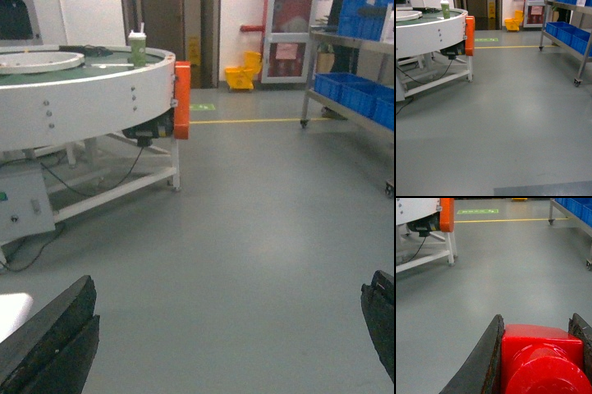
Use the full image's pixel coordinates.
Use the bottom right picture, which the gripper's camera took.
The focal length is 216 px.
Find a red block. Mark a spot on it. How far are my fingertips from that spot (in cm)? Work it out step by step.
Where the fingertips would meet: pixel (535, 322), depth ≈ 10.1 cm
Red block: pixel (543, 355), depth ≈ 6.9 cm
Forward = object depth − fingertip depth = 6.9 − 10.1 = -3.2 cm
Right of the fingertips ≈ 0.0 cm
Down from the fingertips ≈ 0.3 cm
Distance = √(forward² + right² + down²) = √((-3.2)² + 0.0² + 0.3²) = 3.2 cm
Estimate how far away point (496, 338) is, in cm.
7.7
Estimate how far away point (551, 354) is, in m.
0.07
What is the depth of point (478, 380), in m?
0.06
